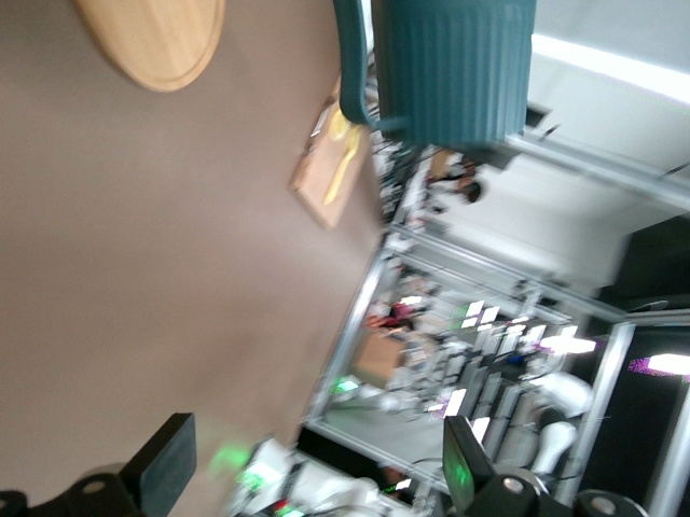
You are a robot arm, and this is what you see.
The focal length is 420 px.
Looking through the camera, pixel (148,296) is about 452 mm away.
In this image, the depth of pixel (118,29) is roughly 288 mm.
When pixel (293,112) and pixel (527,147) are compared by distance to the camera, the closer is pixel (293,112).
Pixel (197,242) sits 505 mm from the camera.
